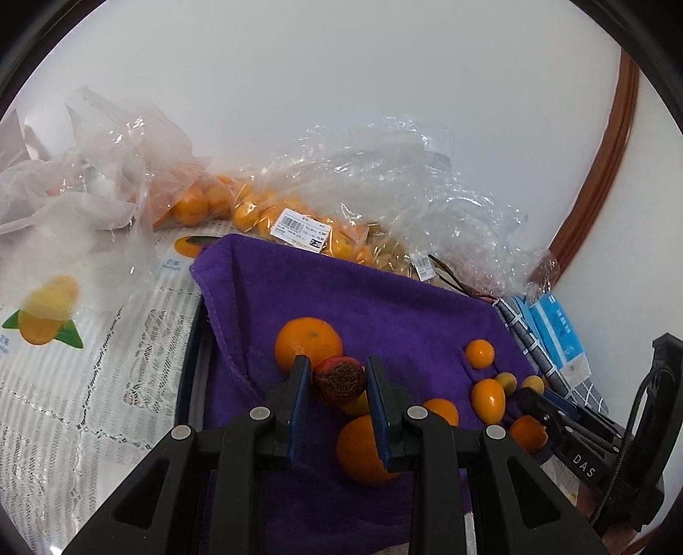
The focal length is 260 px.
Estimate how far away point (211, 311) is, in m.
0.135
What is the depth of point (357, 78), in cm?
25.5
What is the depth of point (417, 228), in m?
0.344
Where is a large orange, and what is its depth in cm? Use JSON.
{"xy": [307, 342], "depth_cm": 15.1}
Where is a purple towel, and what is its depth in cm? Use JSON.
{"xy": [384, 308], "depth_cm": 25.5}
